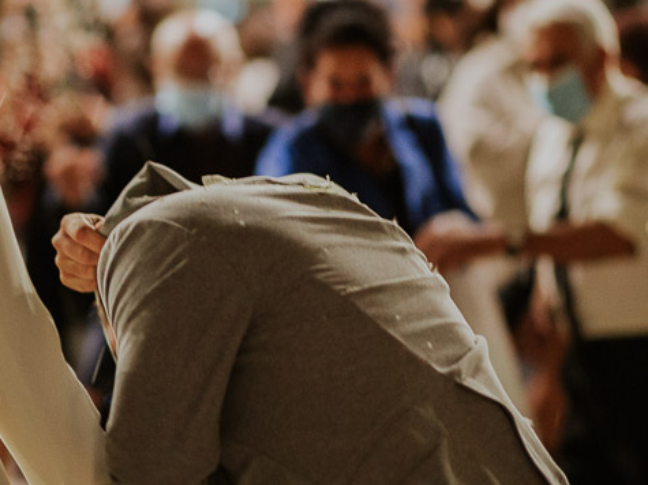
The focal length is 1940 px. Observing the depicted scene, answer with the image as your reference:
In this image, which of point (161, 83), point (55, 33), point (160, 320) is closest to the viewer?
point (160, 320)

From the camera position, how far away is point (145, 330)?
2613 mm

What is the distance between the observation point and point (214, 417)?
2618mm

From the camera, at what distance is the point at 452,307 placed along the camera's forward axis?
2825 millimetres

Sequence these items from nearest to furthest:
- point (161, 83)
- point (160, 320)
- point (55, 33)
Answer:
point (160, 320), point (161, 83), point (55, 33)

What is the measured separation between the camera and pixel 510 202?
7.46 meters

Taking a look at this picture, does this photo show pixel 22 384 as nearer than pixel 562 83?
Yes

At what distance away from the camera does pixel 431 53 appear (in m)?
10.1

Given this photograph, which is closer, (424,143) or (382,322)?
(382,322)

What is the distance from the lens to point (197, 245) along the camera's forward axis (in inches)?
103

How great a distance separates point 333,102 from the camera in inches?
230

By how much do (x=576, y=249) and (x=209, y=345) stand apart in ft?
9.03

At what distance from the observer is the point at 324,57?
5.88 metres

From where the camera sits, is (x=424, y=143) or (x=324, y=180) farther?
(x=424, y=143)

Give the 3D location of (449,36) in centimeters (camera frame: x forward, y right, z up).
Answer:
(1012, 65, 107)

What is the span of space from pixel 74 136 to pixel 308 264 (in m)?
5.14

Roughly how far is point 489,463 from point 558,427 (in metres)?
4.79

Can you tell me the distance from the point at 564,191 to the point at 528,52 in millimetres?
436

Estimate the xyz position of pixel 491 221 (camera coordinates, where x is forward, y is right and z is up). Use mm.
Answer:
(7264, 624, 79)

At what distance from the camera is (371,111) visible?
19.2ft

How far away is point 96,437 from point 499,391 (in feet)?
1.96

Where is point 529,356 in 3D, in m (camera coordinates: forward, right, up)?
(7.76, 0.82, -0.45)

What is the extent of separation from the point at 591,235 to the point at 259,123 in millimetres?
1556
